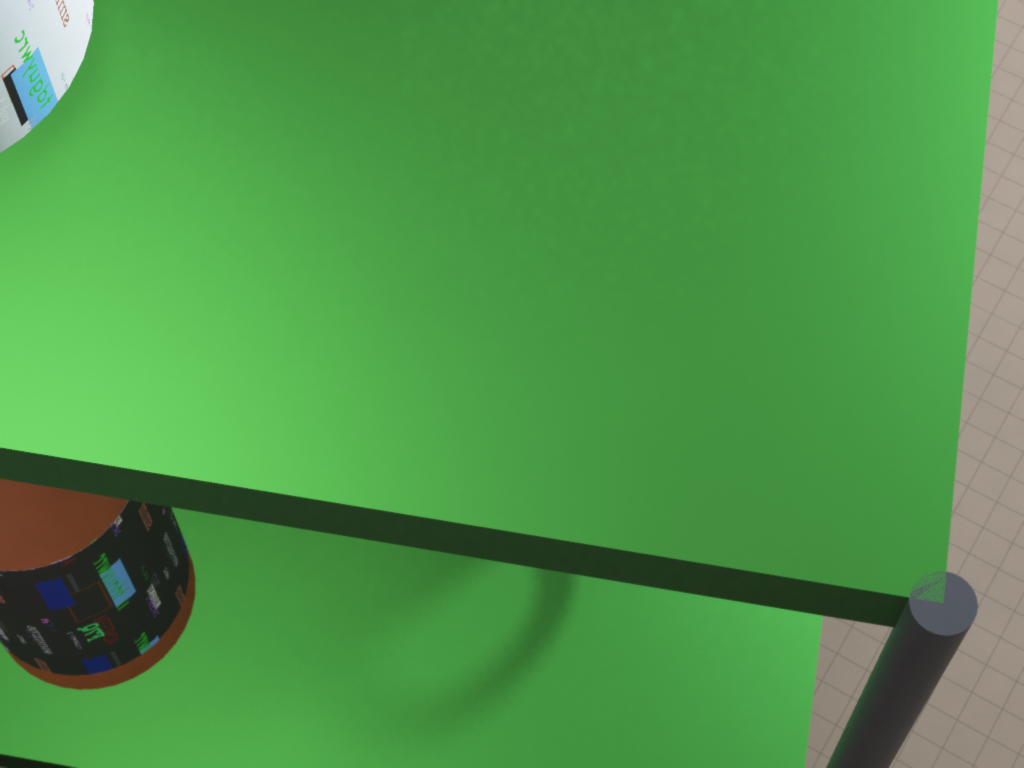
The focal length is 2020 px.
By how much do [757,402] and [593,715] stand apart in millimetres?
263

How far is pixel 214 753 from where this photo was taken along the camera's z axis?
0.65m

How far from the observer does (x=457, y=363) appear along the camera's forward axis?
422 millimetres

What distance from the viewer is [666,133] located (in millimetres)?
447

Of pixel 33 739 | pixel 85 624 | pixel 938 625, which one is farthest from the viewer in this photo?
pixel 33 739

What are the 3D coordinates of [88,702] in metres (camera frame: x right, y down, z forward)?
(-0.139, 0.104, 0.661)

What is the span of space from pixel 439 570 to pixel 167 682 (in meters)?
0.10

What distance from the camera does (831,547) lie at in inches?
15.85

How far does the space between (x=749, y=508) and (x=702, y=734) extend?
26.3 centimetres

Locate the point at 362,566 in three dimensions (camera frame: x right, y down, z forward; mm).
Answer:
(-50, 62, 681)

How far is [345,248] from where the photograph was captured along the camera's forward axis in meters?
0.43

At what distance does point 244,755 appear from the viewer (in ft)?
2.14

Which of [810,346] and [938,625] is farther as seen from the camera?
[810,346]

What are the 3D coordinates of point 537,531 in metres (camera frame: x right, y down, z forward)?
(0.005, 0.030, 0.405)

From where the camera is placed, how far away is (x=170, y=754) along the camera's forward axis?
2.141ft

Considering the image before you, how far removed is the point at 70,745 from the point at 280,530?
0.10 meters

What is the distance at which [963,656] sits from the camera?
68.4 cm

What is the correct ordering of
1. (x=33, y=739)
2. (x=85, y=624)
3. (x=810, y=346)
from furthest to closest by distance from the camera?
(x=33, y=739) > (x=85, y=624) > (x=810, y=346)

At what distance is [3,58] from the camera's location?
41.8 cm

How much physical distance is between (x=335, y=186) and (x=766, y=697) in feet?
0.95

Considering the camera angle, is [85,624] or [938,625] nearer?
[938,625]

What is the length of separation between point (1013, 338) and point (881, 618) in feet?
1.15
